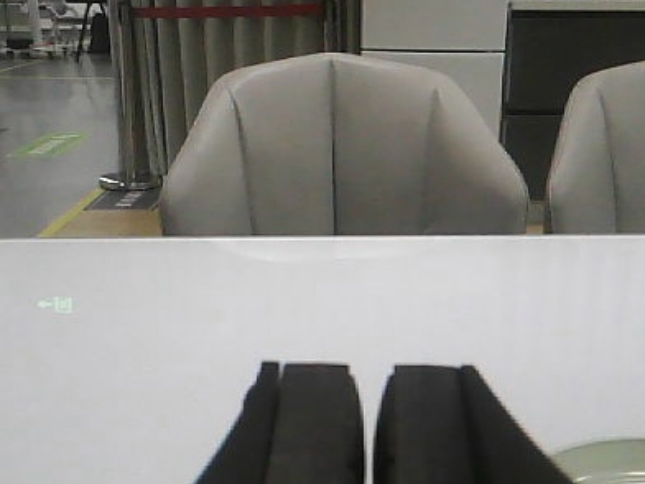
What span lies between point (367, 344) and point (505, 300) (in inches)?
6.02

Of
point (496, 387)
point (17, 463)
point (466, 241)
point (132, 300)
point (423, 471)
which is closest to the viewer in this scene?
point (423, 471)

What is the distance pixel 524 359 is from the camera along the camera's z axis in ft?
1.95

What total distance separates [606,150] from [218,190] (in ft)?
1.80

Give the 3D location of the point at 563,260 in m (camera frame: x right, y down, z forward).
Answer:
(0.242, 0.019, 0.799)

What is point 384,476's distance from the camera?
0.306 ft

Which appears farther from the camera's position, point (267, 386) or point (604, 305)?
point (604, 305)

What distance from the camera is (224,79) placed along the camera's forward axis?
115.6 cm

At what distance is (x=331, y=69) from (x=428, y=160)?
19.6 centimetres

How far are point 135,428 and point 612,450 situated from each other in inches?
11.25

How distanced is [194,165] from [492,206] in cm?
39.5

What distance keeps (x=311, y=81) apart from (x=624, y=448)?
81.7 cm

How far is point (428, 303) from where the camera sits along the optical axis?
0.70 metres

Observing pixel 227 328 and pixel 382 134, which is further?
pixel 382 134

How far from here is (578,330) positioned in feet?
2.11

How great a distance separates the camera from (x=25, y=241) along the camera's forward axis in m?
0.85

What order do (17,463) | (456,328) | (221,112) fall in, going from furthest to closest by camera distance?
(221,112)
(456,328)
(17,463)

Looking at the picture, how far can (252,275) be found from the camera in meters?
0.77

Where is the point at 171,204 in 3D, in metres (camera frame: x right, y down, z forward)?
(-0.187, -0.046, 1.020)

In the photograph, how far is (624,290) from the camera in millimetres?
721

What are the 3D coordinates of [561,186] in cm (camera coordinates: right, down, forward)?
(32.3, -7.4, 107.1)

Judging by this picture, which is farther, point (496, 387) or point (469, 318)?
point (469, 318)

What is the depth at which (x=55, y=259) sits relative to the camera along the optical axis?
804 millimetres
